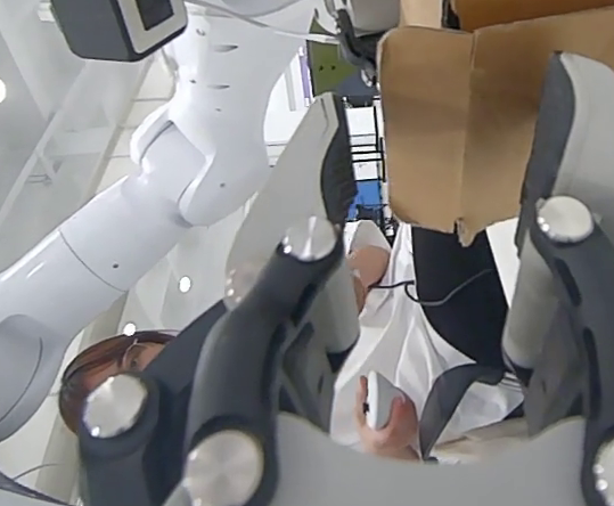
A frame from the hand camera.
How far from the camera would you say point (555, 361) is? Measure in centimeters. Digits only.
8.0
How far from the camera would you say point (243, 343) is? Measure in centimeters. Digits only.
8.3
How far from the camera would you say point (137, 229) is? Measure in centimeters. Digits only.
57.6
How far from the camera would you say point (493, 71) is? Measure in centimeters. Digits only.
10.5
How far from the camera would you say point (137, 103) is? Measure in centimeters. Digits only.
595.8
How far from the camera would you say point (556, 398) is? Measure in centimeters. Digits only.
7.8
